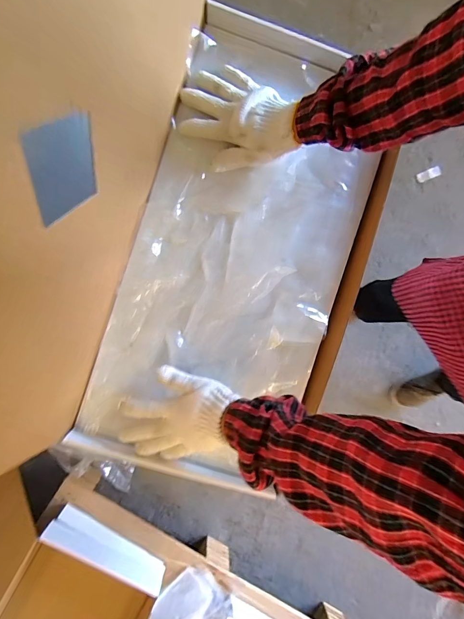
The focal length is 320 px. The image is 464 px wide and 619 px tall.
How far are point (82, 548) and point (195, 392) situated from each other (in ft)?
2.331

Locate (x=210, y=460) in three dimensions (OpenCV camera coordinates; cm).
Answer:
(-3.2, 22.8, 49.3)

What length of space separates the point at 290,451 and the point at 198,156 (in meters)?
0.404

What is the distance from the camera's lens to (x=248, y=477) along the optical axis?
13.54 inches

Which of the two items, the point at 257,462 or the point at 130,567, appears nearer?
the point at 257,462

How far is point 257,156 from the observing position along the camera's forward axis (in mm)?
446

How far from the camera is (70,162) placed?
29.9cm

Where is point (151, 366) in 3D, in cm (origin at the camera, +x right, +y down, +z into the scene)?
(-11.9, 8.3, 47.8)

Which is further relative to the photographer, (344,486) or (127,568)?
(127,568)

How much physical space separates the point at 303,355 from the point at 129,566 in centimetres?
79.4

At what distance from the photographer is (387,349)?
1.048 meters

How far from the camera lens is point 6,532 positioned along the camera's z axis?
0.913 meters

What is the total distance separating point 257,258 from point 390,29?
3.732 ft

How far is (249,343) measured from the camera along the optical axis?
478 millimetres

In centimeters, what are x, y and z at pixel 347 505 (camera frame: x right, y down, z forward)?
(8.8, 14.9, 24.7)

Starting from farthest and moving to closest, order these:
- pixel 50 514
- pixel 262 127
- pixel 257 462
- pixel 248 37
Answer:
pixel 50 514 > pixel 248 37 > pixel 262 127 > pixel 257 462

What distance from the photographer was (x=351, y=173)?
0.475 metres

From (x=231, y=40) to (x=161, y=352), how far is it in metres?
0.481

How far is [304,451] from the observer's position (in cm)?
28.9

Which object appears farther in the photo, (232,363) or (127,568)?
(127,568)

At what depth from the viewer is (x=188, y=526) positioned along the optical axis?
1.024 meters

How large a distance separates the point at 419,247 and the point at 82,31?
1086 millimetres

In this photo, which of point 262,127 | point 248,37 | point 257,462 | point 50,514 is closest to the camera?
point 257,462
